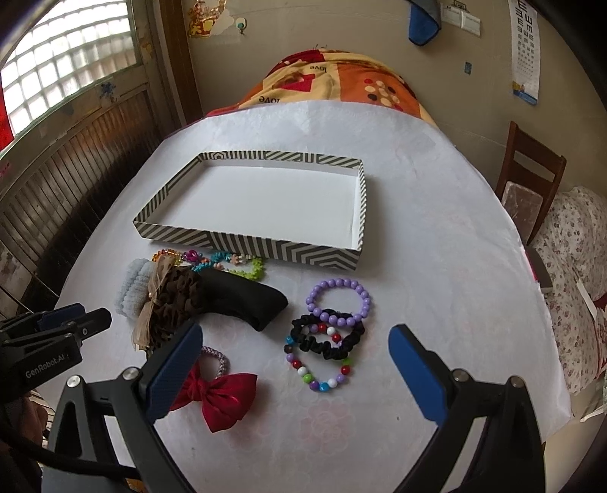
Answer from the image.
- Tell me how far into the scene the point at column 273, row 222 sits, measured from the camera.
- 33.2 centimeters or so.
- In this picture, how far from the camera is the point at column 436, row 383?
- Estimated at 6.2 centimeters.
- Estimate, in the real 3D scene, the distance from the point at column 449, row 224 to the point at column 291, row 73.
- Best guess: 60.5 centimeters.
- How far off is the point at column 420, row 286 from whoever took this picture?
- It's 25.9 centimeters away.
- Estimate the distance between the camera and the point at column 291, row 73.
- Close to 53.8 centimeters.
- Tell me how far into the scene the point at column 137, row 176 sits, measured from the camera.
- The point at column 137, row 176 sits about 46.2 centimeters away.
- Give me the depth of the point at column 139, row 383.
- Looks like 6.0 centimeters.
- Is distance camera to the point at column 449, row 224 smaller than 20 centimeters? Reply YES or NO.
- NO
